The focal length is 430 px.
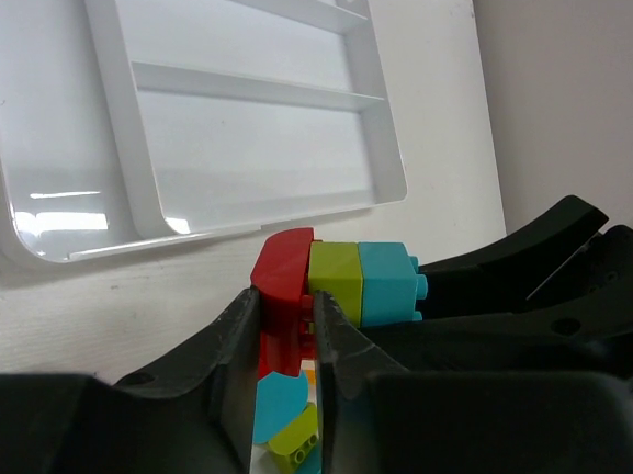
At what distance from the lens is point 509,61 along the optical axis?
2.405 feet

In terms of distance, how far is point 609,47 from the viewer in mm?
636

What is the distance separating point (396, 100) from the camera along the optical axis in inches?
19.92

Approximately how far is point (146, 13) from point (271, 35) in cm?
11.4

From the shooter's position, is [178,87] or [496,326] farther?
[178,87]

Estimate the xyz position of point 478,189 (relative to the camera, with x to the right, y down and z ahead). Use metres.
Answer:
(0.241, -0.071, 0.643)

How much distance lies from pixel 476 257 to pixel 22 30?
26.1 cm

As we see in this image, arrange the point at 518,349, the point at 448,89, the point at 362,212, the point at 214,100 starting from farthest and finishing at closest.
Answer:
the point at 448,89 → the point at 362,212 → the point at 214,100 → the point at 518,349

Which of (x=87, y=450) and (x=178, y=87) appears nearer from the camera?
(x=87, y=450)

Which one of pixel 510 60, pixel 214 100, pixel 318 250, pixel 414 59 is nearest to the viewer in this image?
pixel 318 250

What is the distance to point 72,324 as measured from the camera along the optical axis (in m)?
0.23

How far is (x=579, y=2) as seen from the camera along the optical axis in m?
0.66

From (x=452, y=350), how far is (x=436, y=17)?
0.60 meters

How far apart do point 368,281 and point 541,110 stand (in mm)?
683

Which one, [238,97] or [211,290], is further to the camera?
[238,97]

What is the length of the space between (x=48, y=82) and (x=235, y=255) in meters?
0.15

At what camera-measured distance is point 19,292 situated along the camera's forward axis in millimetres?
212

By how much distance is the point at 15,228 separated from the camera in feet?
0.59

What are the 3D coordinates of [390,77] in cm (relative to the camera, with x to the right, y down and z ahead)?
(8.5, -18.4, 50.3)

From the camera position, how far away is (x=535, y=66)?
0.70 metres

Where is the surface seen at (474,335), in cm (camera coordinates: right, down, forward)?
(5.4, 3.4, 14.6)

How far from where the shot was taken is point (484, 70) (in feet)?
2.48

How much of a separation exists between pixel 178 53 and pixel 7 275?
0.592 feet
